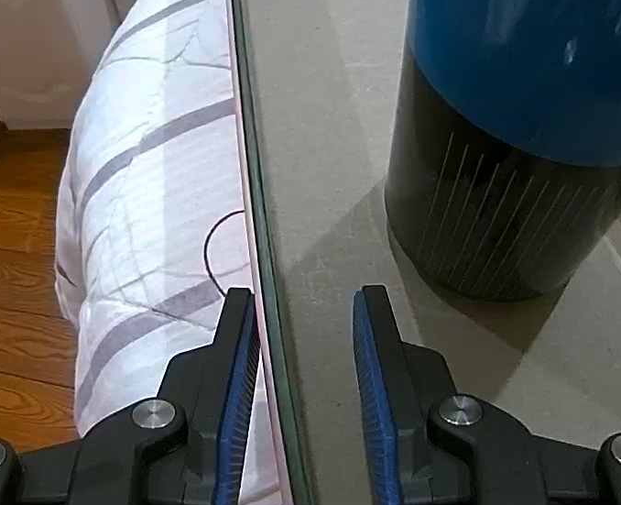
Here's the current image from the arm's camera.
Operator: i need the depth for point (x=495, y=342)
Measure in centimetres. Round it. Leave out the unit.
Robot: 15
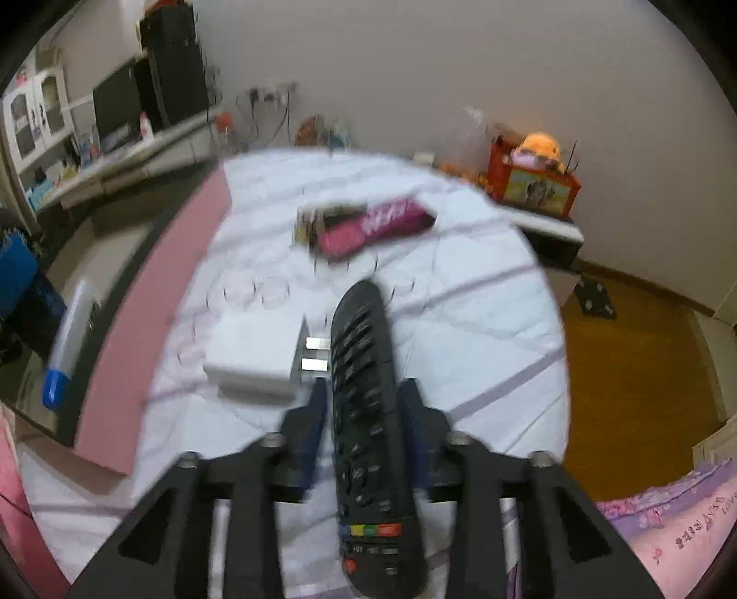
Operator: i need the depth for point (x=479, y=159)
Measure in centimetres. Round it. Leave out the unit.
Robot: 91
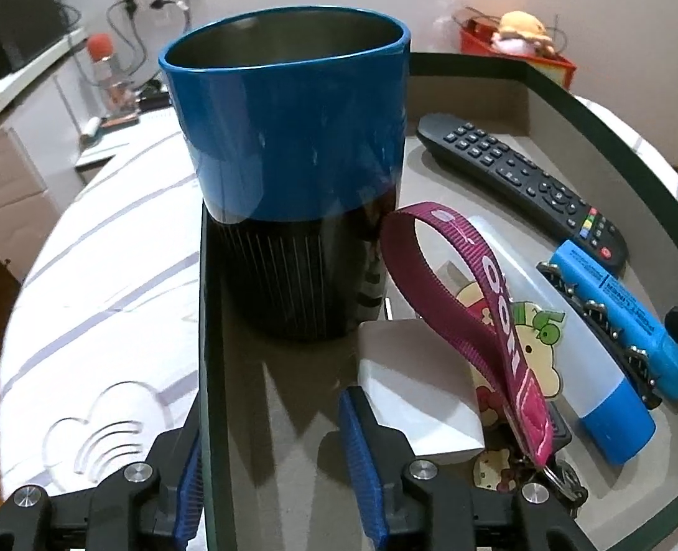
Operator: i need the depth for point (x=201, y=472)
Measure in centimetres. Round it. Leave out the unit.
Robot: 8
